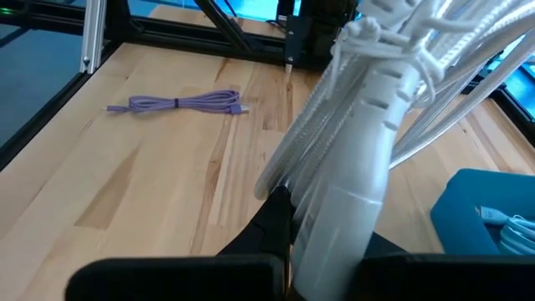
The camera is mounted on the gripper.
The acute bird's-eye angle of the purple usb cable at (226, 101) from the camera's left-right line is 7 deg.
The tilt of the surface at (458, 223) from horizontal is 86 deg.
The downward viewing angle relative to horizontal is 47 deg.
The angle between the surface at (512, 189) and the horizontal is 81 deg.
